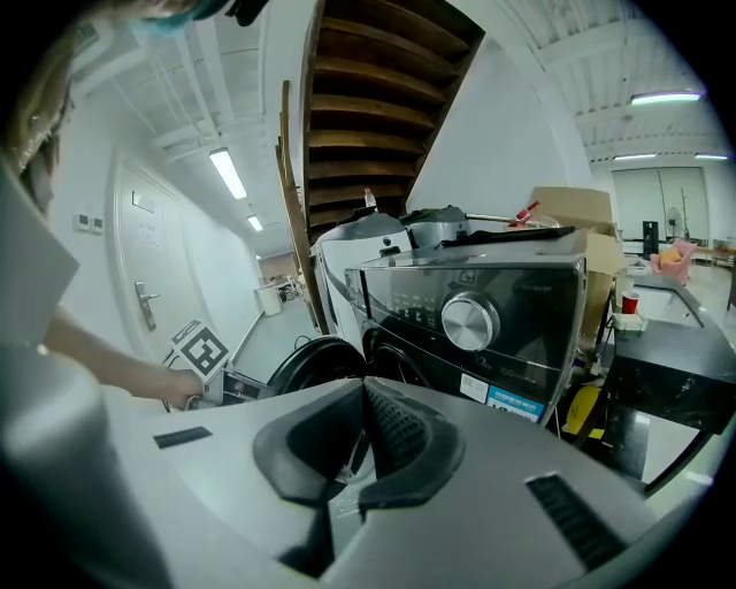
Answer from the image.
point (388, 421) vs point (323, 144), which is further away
Point (323, 144)
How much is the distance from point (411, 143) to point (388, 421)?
About 202 cm
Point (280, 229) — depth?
About 377 cm
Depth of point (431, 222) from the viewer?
About 120 cm
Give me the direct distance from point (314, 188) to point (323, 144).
About 46 cm
